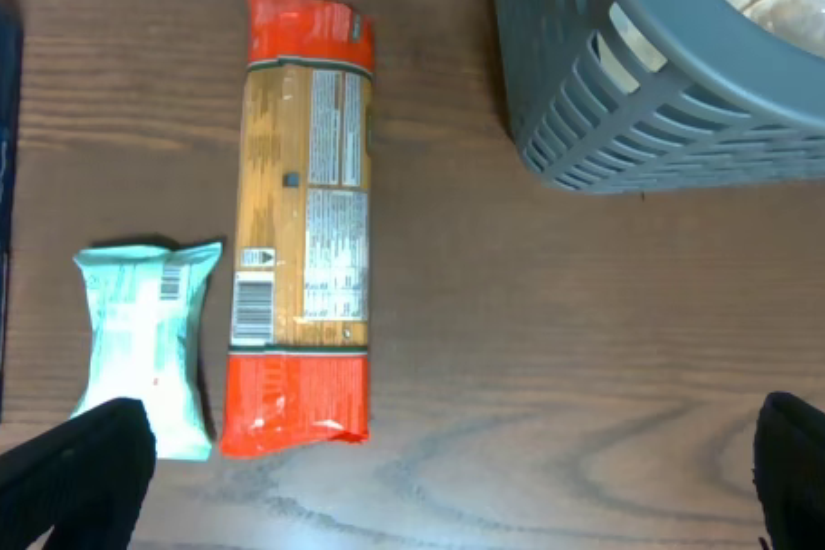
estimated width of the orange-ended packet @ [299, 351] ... 80 millimetres
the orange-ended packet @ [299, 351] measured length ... 277 millimetres
